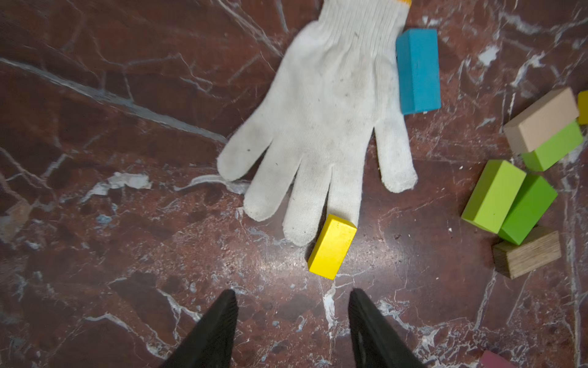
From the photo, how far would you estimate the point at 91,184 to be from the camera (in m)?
0.165

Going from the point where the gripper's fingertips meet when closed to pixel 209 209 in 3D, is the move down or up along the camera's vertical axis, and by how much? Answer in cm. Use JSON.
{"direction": "up", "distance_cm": 2.9}

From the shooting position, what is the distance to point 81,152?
0.529ft

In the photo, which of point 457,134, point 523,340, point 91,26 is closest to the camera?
point 91,26

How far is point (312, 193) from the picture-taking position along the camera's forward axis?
0.593ft

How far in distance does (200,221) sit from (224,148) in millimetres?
63

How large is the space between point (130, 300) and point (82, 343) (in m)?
0.054

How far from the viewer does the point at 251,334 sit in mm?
195

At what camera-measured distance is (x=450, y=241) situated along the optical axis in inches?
8.21

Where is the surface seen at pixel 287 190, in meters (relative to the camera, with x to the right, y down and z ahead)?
(-0.005, 0.006, 0.177)

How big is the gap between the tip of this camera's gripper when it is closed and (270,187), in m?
0.095

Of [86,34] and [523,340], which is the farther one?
[523,340]

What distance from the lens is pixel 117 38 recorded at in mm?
156

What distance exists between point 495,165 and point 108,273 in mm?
358

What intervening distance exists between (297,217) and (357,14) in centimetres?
16.3

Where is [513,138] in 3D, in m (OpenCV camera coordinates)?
(0.212, -0.040, 0.197)

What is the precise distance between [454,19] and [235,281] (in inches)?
11.67

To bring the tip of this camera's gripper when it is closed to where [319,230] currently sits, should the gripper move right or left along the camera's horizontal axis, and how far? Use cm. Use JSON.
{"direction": "right", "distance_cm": 2.5}

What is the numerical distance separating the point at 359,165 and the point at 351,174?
1.1 cm

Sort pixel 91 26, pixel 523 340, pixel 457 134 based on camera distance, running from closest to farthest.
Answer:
pixel 91 26, pixel 457 134, pixel 523 340

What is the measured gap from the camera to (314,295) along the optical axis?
198 millimetres

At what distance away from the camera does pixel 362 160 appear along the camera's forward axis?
7.26 inches

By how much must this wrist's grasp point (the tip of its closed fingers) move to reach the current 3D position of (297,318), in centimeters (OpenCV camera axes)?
(0.4, 7.2, 10.3)

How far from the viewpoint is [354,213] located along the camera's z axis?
0.189m

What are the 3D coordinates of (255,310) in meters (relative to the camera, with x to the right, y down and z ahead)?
(-0.035, 0.111, 0.193)

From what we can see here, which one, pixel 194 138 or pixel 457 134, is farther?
pixel 457 134

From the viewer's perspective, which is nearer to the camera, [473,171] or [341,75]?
[341,75]
